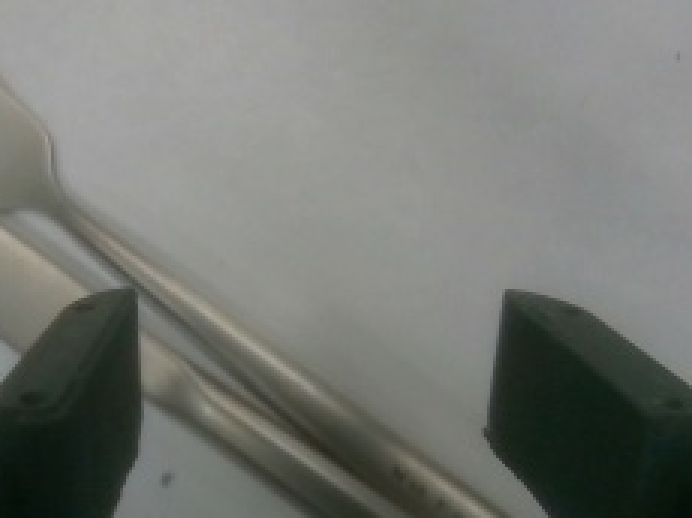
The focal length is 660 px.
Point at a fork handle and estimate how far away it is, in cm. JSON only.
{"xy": [392, 468], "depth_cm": 13.8}
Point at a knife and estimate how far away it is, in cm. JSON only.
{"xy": [4, 281], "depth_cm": 14.3}
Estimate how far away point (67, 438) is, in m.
0.067
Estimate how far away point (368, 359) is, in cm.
14.1
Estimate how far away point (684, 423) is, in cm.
6.7
